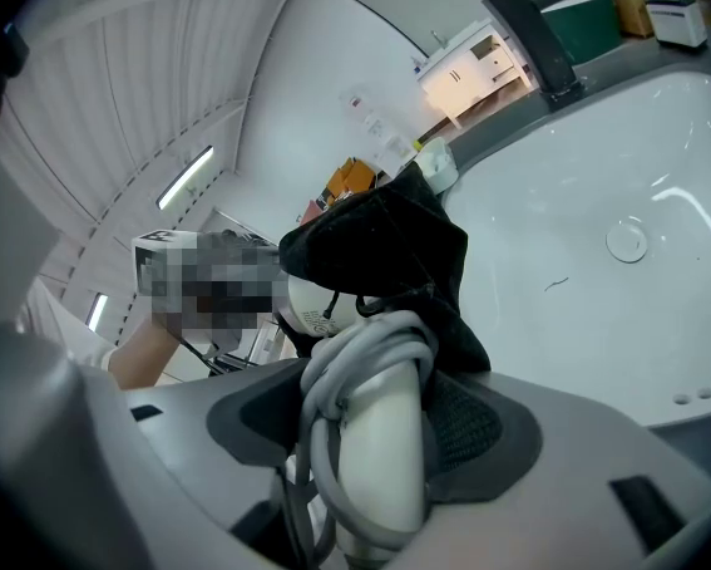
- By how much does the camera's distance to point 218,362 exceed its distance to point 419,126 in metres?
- 0.78 m.
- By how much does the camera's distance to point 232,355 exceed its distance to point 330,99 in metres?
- 0.82 m.
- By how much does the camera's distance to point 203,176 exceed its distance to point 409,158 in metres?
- 0.62 m.
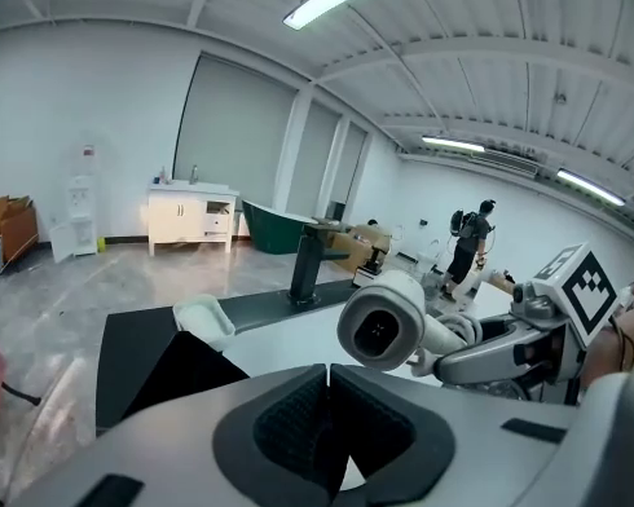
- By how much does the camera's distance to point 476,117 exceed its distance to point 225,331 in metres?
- 1.85 m.
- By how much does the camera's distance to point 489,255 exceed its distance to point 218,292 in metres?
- 1.64 m.
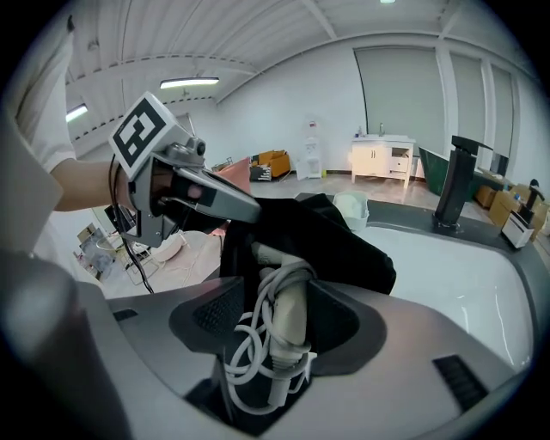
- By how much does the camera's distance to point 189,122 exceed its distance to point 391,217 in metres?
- 2.84 m.
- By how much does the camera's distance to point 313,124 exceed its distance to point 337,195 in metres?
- 1.89 m.
